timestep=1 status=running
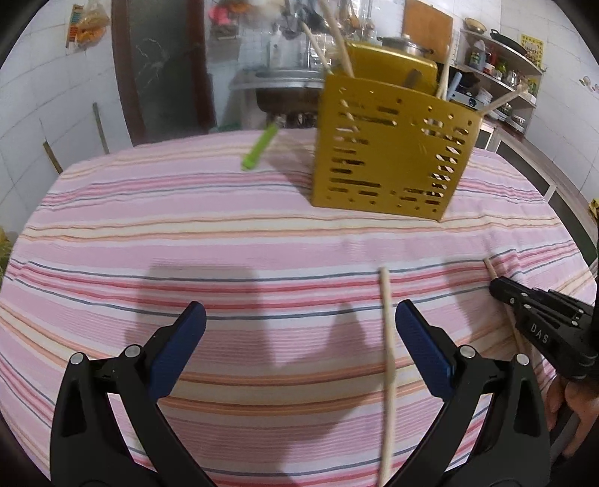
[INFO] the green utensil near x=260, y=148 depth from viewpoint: 24.8 cm.
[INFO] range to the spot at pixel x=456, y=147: 16.7 cm.
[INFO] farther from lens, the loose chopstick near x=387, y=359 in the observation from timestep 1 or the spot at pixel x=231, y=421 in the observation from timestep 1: The loose chopstick near x=387, y=359 in the observation from timestep 1.
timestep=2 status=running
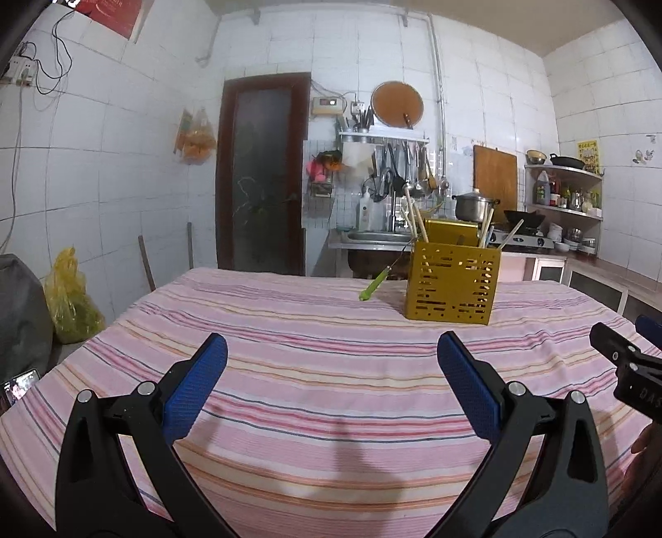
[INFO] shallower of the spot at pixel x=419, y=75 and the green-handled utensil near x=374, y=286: The green-handled utensil near x=374, y=286.
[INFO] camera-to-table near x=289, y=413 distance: 20.1 cm.
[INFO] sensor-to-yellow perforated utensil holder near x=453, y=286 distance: 37.9 cm.
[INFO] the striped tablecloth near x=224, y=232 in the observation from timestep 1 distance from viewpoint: 19.8 cm.
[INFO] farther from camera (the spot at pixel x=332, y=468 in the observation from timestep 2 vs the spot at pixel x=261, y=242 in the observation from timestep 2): The spot at pixel x=261, y=242 in the observation from timestep 2.
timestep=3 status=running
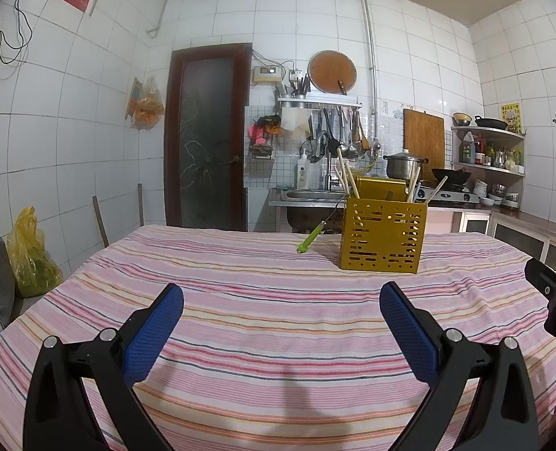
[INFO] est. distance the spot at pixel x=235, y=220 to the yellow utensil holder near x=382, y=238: 147.1 cm.
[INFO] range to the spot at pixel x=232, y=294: 31.9 cm.
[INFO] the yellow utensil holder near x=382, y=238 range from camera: 39.0 cm.
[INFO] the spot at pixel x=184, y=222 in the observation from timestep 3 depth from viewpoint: 178.8 cm.
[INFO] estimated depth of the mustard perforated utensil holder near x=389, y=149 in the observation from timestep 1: 18.0 cm.
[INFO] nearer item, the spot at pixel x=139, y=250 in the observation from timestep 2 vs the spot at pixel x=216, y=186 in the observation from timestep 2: The spot at pixel x=139, y=250 in the observation from timestep 2.
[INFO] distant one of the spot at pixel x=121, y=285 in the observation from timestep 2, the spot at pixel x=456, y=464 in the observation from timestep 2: The spot at pixel x=121, y=285 in the observation from timestep 2.
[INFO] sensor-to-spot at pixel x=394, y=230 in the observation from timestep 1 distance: 21.1 cm.
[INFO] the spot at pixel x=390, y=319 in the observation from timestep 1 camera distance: 14.9 cm.
